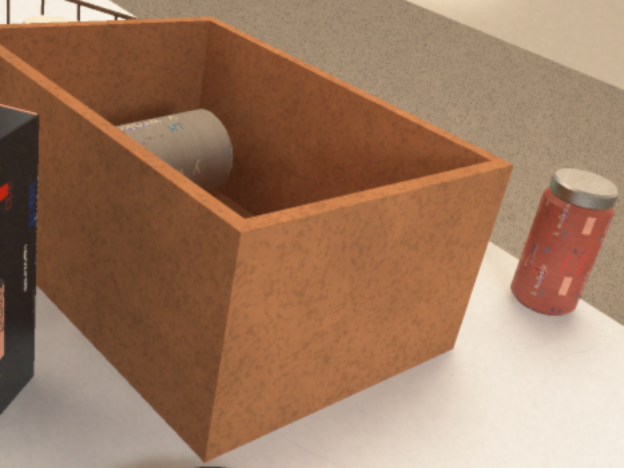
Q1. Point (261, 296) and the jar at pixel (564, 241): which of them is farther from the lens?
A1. the jar at pixel (564, 241)

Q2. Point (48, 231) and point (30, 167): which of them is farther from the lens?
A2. point (48, 231)

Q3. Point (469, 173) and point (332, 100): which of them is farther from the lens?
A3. point (332, 100)

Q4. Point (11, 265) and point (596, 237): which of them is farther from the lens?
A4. point (596, 237)

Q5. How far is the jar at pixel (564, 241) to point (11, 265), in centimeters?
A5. 47.3 cm

